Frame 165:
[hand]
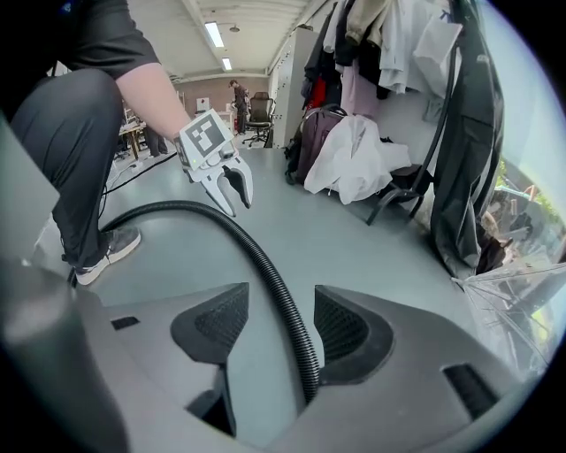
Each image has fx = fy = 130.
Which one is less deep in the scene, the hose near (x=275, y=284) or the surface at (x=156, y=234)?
The hose near (x=275, y=284)
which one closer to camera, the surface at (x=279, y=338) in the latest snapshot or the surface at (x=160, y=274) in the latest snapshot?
The surface at (x=279, y=338) in the latest snapshot
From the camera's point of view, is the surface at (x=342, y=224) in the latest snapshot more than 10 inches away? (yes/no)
Yes
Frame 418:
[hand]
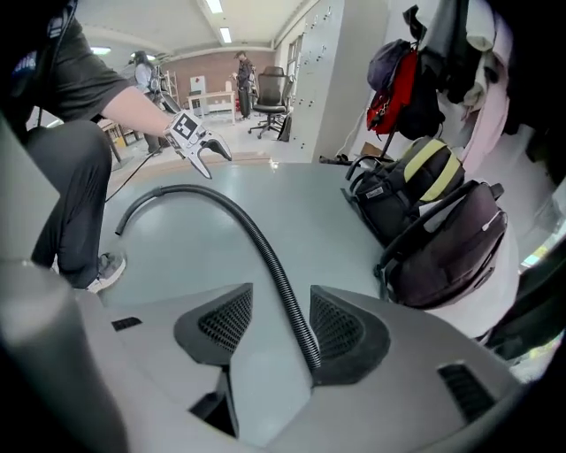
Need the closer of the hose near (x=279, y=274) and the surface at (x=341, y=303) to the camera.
The surface at (x=341, y=303)
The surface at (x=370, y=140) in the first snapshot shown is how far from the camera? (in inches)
About 17.5 inches
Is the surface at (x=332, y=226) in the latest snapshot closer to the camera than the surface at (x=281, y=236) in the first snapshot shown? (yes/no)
No
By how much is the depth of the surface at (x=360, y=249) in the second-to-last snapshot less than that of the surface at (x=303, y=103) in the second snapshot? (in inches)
30.6 inches
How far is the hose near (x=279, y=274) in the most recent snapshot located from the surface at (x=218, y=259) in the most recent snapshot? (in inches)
About 7.3 inches
